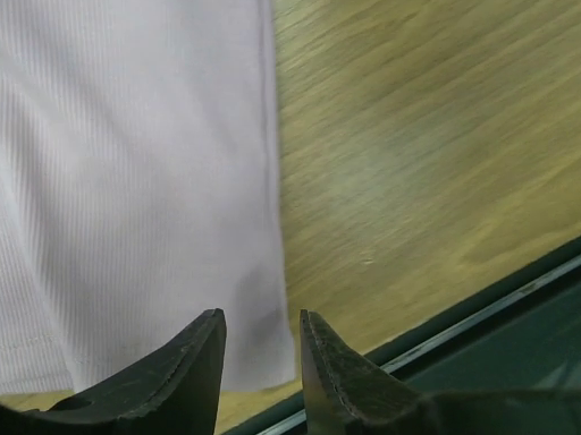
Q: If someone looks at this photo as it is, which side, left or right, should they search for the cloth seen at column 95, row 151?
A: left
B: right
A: A
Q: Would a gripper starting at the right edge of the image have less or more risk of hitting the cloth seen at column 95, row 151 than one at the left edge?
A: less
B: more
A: A
